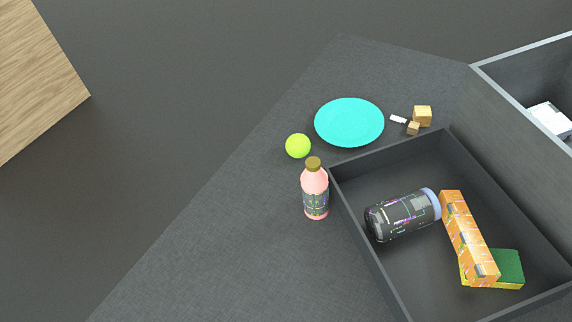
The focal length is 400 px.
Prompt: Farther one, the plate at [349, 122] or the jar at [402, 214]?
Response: The plate

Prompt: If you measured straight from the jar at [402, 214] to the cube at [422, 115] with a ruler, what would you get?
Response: Approx. 12.7in

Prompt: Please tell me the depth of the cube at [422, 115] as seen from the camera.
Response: Approx. 39.1in

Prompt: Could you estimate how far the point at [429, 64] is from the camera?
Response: Approx. 46.3in

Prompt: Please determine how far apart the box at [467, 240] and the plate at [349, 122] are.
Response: Approx. 17.3in

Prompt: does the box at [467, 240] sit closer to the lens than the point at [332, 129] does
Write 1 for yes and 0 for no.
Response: 1

